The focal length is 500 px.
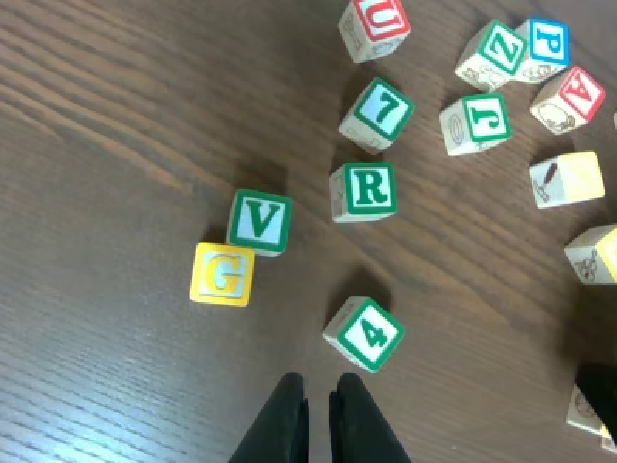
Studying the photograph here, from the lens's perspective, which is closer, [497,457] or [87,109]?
[87,109]

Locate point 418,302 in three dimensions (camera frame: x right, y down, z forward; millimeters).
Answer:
(69, 45, 317)

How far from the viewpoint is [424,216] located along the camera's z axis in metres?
0.324

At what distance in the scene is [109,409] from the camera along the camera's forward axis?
0.270 meters

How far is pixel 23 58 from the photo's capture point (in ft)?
0.918

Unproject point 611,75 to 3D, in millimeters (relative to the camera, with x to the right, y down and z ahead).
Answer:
(230, -119, 373)

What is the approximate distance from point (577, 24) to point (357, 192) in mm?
238

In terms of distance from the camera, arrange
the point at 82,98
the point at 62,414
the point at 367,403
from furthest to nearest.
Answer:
the point at 82,98 > the point at 62,414 > the point at 367,403

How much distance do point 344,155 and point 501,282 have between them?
134 millimetres

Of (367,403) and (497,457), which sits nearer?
(367,403)

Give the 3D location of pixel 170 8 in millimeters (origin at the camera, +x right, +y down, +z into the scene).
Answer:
(-83, -135, 302)

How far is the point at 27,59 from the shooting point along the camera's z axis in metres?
0.280

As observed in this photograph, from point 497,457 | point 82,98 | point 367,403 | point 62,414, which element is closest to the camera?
point 367,403

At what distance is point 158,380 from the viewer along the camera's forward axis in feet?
0.910

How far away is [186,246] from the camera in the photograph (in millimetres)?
288

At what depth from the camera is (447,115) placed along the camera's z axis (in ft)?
1.066

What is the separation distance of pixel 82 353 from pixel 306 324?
0.406 feet

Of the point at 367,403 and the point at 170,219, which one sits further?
the point at 170,219

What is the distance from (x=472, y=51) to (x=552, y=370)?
218 millimetres

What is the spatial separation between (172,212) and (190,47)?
0.334 feet

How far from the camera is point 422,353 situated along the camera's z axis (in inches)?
12.34

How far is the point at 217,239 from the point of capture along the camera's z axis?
0.961 ft

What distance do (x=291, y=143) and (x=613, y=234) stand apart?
215mm
